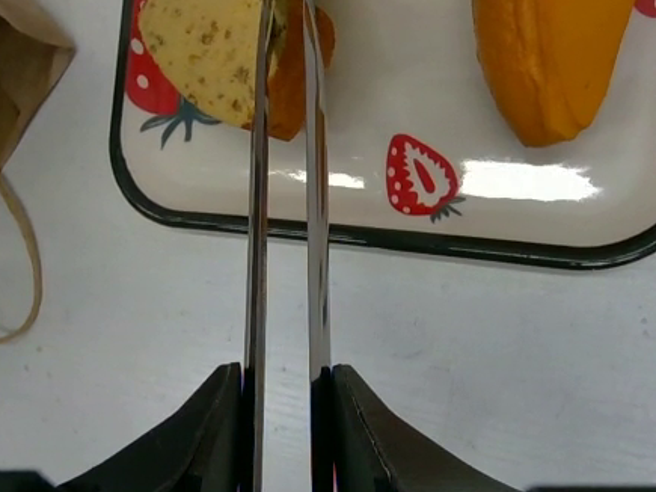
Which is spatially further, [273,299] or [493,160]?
[273,299]

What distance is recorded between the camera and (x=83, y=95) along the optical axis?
33.0cm

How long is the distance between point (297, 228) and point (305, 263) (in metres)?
0.02

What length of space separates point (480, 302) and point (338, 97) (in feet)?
0.37

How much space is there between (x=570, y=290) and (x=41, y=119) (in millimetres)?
296

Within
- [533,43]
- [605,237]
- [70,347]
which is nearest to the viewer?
[533,43]

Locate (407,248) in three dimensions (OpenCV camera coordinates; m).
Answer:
(0.034, 0.001, 0.255)

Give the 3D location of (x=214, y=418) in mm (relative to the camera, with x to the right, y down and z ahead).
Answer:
(-20, 30, 101)

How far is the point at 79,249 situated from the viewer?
0.33 m

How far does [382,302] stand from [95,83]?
0.20m

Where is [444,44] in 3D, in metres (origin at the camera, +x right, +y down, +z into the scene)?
(0.050, -0.087, 0.264)

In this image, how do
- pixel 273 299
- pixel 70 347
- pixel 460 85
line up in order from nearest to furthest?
1. pixel 460 85
2. pixel 273 299
3. pixel 70 347

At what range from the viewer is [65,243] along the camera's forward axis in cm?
33.0

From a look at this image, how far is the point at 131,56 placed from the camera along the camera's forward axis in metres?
0.30

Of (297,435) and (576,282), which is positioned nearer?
(576,282)

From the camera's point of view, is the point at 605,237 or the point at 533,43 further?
the point at 605,237

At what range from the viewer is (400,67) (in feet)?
0.89

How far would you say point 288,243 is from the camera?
0.29 m

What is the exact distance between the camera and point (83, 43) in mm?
331

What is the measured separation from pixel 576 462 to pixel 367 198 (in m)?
0.14

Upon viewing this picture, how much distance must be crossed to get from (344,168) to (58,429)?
0.728ft

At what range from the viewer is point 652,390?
234 mm

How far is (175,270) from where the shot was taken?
30.6cm
